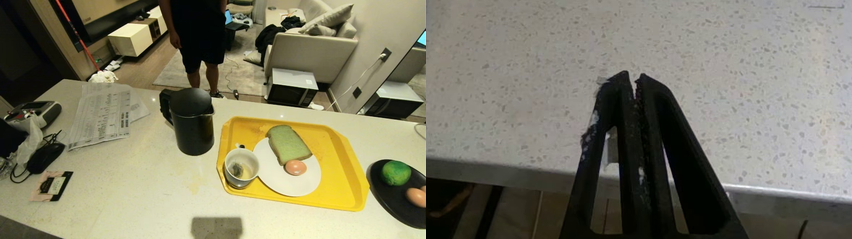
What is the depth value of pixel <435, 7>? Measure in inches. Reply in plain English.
Along the camera's viewing axis, pixel <435, 7> is 14.4 inches out.

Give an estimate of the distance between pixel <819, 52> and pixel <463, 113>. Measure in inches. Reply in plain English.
The actual distance between pixel <819, 52> and pixel <463, 113> is close to 10.0 inches.

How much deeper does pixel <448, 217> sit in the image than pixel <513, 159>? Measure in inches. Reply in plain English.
How much farther pixel <448, 217> is than pixel <513, 159> from the camera: 31.7 inches.

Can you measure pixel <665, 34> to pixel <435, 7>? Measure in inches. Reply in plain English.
Measured in 3D, the distance from pixel <665, 34> to pixel <435, 7> is 7.4 inches.

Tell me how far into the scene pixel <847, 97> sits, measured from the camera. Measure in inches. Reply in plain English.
The depth of pixel <847, 97> is 12.9 inches.

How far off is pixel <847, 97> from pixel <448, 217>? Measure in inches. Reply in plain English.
The vector from pixel <448, 217> to pixel <847, 97> has a length of 40.1 inches.

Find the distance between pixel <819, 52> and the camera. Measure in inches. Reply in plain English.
Pixel <819, 52> is at a depth of 13.6 inches.

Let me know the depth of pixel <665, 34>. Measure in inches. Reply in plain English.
Pixel <665, 34> lies at roughly 13.8 inches from the camera.

